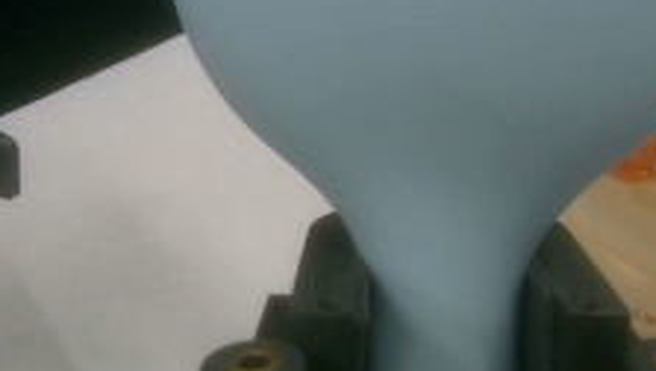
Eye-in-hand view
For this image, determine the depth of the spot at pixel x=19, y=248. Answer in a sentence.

In this image, the depth of the spot at pixel x=19, y=248 is roughly 324 mm.

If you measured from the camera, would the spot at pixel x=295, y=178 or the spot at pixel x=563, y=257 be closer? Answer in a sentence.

Weighing the spot at pixel x=295, y=178 against the spot at pixel x=563, y=257 for camera distance, the nearer is the spot at pixel x=563, y=257.

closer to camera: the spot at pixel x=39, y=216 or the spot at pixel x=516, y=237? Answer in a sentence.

Of the spot at pixel x=39, y=216 and the spot at pixel x=516, y=237, the camera is closer to the spot at pixel x=516, y=237.

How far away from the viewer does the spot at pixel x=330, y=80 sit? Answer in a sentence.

Looking through the camera, the spot at pixel x=330, y=80 is about 76 mm away.

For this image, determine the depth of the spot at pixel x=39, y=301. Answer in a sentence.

The camera depth at the spot at pixel x=39, y=301 is 293 mm.

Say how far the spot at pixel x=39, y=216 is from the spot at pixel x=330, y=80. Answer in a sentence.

The direct distance between the spot at pixel x=39, y=216 and the spot at pixel x=330, y=80 works out to 307 mm.

